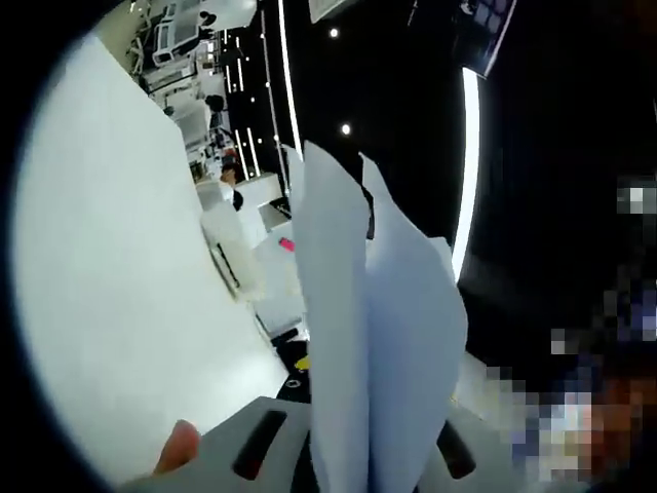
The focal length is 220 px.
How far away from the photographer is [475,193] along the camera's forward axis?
1.582 m

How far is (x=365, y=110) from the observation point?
258.4 cm

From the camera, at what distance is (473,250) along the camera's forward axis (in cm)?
220.9

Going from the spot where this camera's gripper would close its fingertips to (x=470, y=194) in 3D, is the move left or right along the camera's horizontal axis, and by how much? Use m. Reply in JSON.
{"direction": "right", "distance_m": 1.069}

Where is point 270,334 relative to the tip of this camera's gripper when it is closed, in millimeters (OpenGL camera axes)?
(-623, -653, -1461)

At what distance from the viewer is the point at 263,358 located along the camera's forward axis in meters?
0.625

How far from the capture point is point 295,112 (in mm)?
3517

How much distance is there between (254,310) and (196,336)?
1.289 m

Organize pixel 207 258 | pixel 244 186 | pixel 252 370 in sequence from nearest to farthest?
pixel 252 370 < pixel 207 258 < pixel 244 186

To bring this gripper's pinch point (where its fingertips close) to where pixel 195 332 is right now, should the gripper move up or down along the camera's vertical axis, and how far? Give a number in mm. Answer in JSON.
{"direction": "down", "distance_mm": 58}

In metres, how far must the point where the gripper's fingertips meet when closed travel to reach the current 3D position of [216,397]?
0.176

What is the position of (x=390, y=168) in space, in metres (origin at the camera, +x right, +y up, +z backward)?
(0.592, 1.077, -2.798)

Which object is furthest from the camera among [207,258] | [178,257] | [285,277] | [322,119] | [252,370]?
[322,119]

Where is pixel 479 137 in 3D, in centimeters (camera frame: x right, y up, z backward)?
(103.7, 86.4, -130.0)

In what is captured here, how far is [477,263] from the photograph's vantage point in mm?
2223

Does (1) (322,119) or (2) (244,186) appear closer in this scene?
(1) (322,119)

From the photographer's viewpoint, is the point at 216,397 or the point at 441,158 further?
the point at 441,158

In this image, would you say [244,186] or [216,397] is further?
[244,186]

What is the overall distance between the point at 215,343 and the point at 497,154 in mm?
2334

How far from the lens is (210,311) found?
337 mm

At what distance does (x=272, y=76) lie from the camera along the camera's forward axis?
12.283 ft

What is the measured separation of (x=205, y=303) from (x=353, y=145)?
325.7 centimetres

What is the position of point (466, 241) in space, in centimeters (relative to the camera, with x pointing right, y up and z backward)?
(114.6, 5.6, -186.5)

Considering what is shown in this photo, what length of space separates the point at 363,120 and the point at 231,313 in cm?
300.2

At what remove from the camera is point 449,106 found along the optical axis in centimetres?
174.3

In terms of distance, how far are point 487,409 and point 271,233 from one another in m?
2.933

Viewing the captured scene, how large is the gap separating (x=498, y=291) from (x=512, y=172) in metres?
1.386
